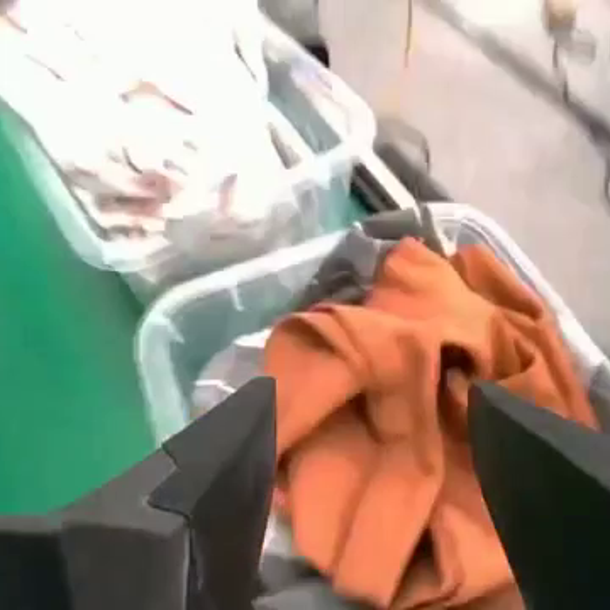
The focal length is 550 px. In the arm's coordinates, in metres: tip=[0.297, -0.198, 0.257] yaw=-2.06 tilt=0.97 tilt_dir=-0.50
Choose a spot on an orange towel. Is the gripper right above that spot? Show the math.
Orange towel: at (373, 365)
Where the gripper would land: (352, 526)
Gap right in the image ≈ 0.009 m
Gap up in the image ≈ 0.056 m
Image right, in the arm's axes = (cos(yaw), sin(yaw)) = (cos(-2.06), sin(-2.06)) = (-0.470, -0.883)
Image up, in the arm's axes = (-sin(yaw), cos(yaw)) = (0.883, -0.470)
Move = gap right · image right + gap up · image up = 0.009 · (-0.470, -0.883) + 0.056 · (0.883, -0.470) = (0.045, -0.034) m
Goal = tip + move = (0.297, -0.198) + (0.045, -0.034) = (0.342, -0.232) m
Distance to move = √(0.045² + (-0.034)²) = 0.056 m
Lined up (within 0.02 m)? 0.056 ≥ 0.02, so no
